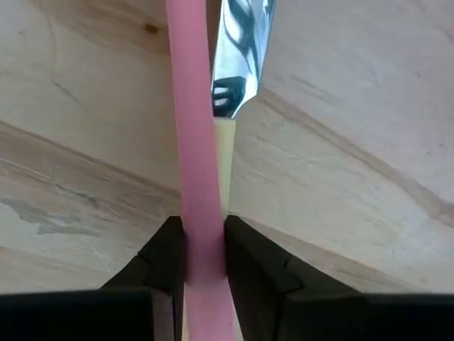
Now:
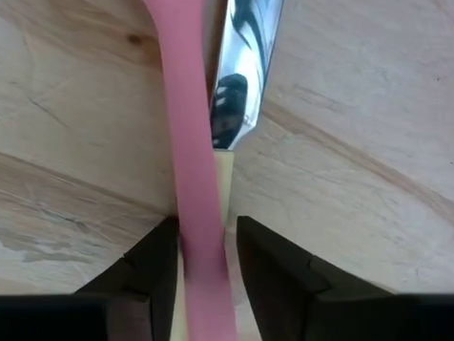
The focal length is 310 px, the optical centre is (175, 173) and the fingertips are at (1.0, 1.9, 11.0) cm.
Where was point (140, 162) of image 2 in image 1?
[151, 144]
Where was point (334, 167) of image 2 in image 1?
[324, 154]
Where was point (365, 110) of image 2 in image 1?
[354, 101]
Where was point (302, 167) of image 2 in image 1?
[296, 153]
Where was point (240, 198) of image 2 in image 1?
[239, 180]
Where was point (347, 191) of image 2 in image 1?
[335, 177]
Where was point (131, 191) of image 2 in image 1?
[141, 170]
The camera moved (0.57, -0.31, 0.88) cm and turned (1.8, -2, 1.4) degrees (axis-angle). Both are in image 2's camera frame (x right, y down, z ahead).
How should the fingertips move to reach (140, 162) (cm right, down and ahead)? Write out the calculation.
Same point in image 1: (151, 144)
Lens distortion: small
Corrected for the turn = (151, 144) rotated by (-1.8, 2, -1.4) degrees = (161, 154)
Disparity in x = 161 - 140 = 21 px
Pixels from centre = 161 - 175 = -14 px
Depth = (focal length * move right - pixels from centre * move ahead) / disparity = (310 * 0.57 - (-14) * 0.88) / 21 = (176.7 - (-12.32)) / 21 = 189.02 / 21 = 9.0 cm
Right of the camera = (x - centre x) * depth / focal length = (140 - 175) * 9.0 / 310 = -1.0 cm
Down from the camera = (y - centre y) * depth / focal length = (162 - 173) * 9.0 / 310 = -0.3 cm
From the fingertips = (right, down, depth) - fingertips = (-1.0, -0.3, 9.0) - (1.0, 1.9, 11.0) = (-2.0, -2.2, -2.0) cm
Is that point where the fingertips would close? no
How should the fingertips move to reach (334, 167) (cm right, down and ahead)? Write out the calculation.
Same point in image 1: (324, 154)
Lens distortion: small
Corrected for the turn = (324, 154) rotated by (-1.8, 2, -1.4) degrees = (337, 160)
Disparity in y = 160 - 167 = -7 px, too small to triangulate
Depth ≈ 10.5 cm
Right of the camera = (x - centre x) * depth / focal length = (334 - 175) * 10.5 / 310 = 5.4 cm
Down from the camera = (y - centre y) * depth / focal length = (167 - 173) * 10.5 / 310 = -0.2 cm
From the fingertips = (right, down, depth) - fingertips = (5.4, -0.2, 10.5) - (1.0, 1.9, 11.0) = (4.4, -2.1, -0.5) cm
Is that point where the fingertips would close? no
